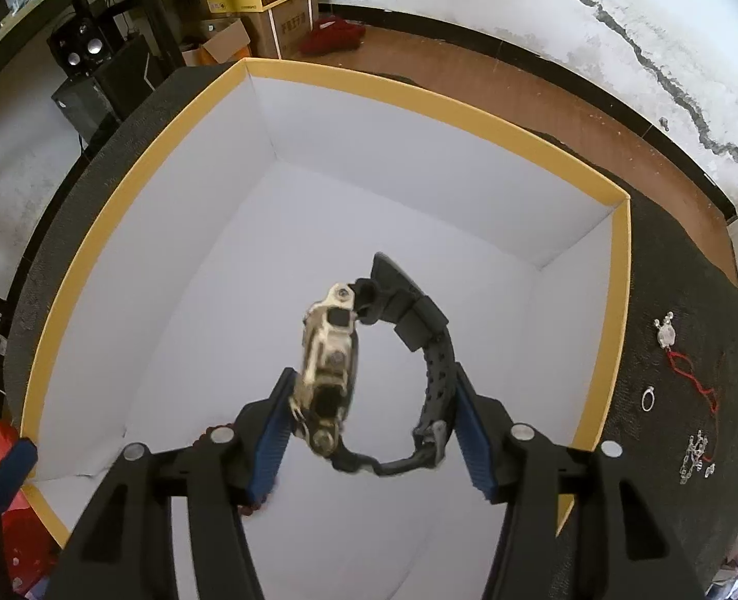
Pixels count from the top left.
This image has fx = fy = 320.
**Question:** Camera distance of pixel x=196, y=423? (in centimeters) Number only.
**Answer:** 18.1

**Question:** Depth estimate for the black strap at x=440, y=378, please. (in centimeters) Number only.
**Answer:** 10.1

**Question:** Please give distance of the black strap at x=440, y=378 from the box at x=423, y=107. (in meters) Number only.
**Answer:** 0.132

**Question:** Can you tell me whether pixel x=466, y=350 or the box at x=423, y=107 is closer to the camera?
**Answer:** box at x=423, y=107

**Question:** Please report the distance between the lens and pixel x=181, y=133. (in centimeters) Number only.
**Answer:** 13.6

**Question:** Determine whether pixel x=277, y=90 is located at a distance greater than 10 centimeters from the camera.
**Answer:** yep

